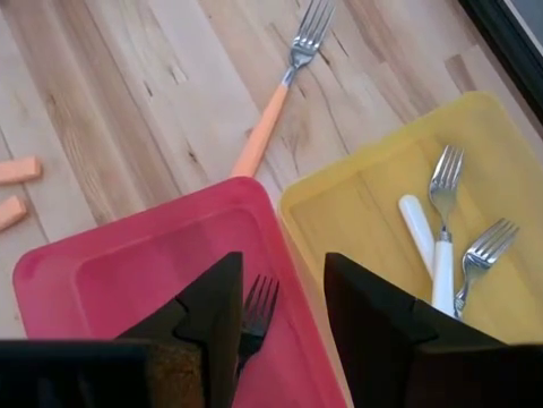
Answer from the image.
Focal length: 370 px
Q: You're trying to reach the red tray near (110,272). Move left or right?
A: Left for the red tray near (110,272).
Q: How far left/right must the TCP travel to sit in line with the yellow tray near (528,181)?
A: About 0.233 metres to the right.
Q: Along the tool's pointing axis, how far past the tip is the yellow tray near (528,181)?
A: About 0.210 metres along the axis.
Q: Vertical offset of the red tray near (110,272) w.r.t. gripper axis, end-effector frame.
A: Offset is 0.106 metres down.
Q: How much reach is still needed along the approach axis to get level with the red tray near (110,272)?
A: Still 0.175 metres.
